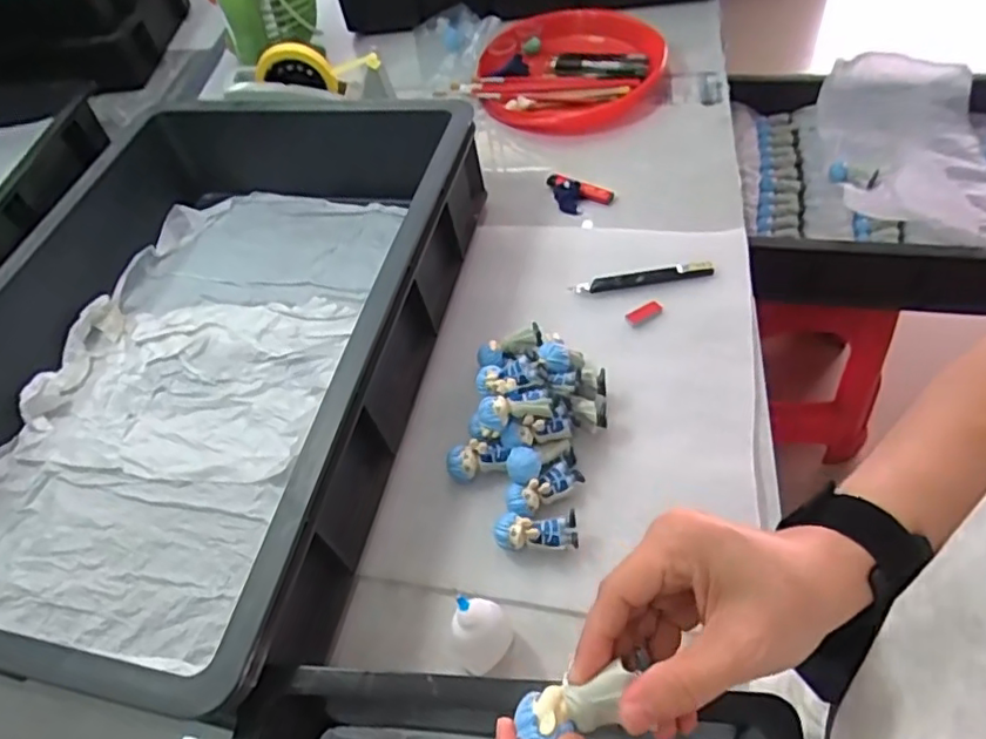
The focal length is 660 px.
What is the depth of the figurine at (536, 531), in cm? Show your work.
Endpoints: (493, 533), (576, 529)
Actual size ≈ 6.4 cm
Apparent size = sqrt((576 - 493)^2 + (533 - 529)^2) = 83 px
Distance = focal length * actual size / apparent size = 660 * 6.4 / 83 = 50.9 cm
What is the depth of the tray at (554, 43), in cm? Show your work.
Endpoints: (476, 69), (666, 69)
Actual size ≈ 25.5 cm
Apparent size = 666 - 476 = 190 px
Distance = focal length * actual size / apparent size = 660 * 25.5 / 190 = 88.6 cm
